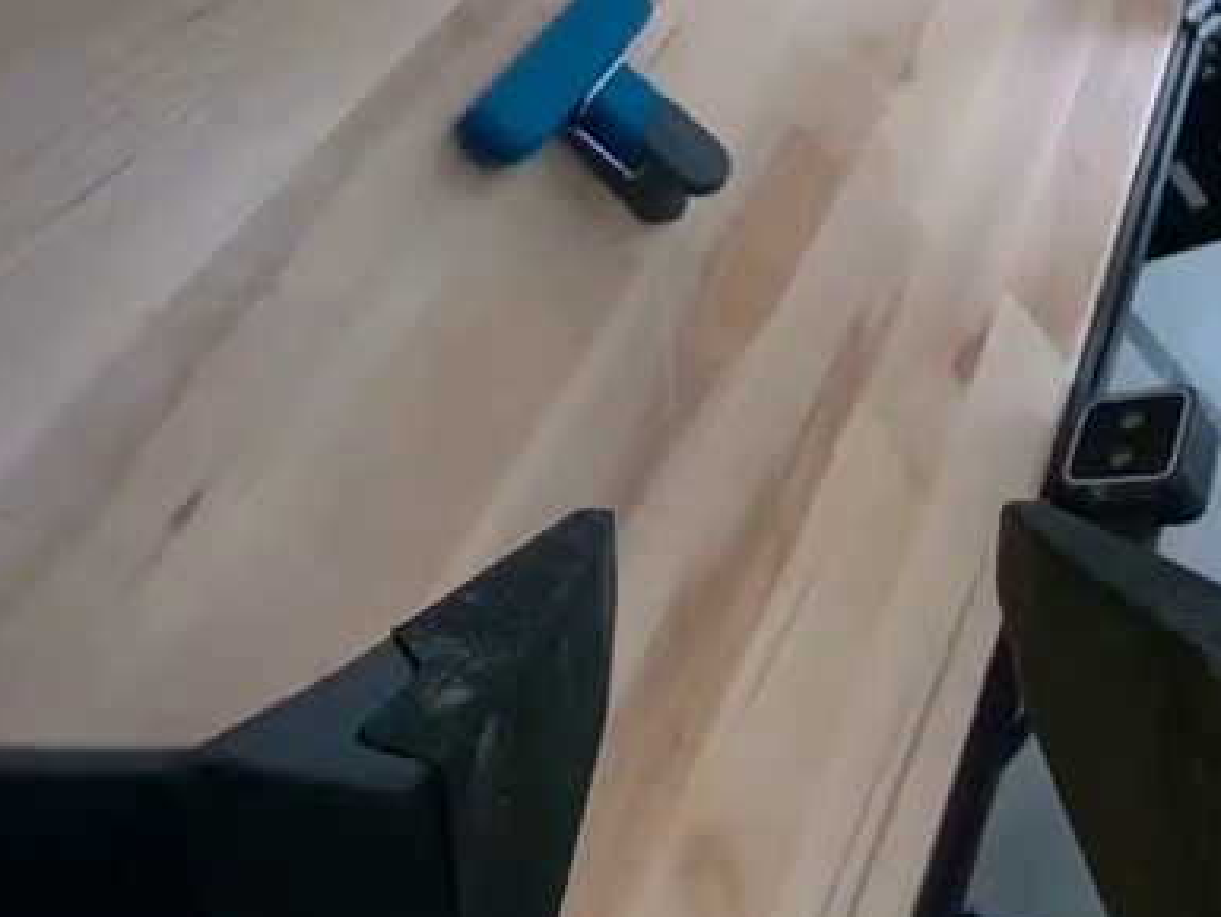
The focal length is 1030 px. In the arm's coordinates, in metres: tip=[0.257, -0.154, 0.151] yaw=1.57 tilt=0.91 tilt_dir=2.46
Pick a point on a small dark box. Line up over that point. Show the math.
Small dark box: pixel (1143, 445)
Going straight down, the gripper lands at: (298, 630)
Error right in the image ≈ 0.281 m
Error up in the image ≈ 0.075 m
Image right, in the arm's axes = (cos(yaw), sin(yaw)) = (cos(1.57), sin(1.57)) = (0.001, 1.000)
Image up, in the arm's axes = (-sin(yaw), cos(yaw)) = (-1.000, 0.001)
Move = error right × image right + error up × image up = 0.281 × (0.001, 1.000) + 0.075 × (-1.000, 0.001) = (-0.075, 0.281) m
Goal = tip + move = (0.257, -0.154) + (-0.075, 0.281) = (0.182, 0.127) m
Distance to move = √((-0.075)² + 0.281²) = 0.291 m
Lined up before moving (within 0.02 m)? 0.291 ≥ 0.02, so no
